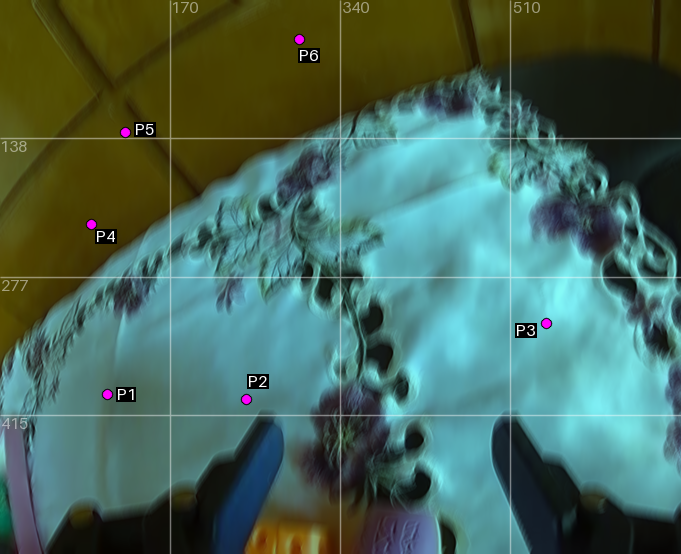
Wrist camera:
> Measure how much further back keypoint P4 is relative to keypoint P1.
about 14.6 cm
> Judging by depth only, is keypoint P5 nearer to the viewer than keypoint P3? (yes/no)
no
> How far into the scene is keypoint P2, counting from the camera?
about 21.7 cm
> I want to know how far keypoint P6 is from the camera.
about 34.3 cm
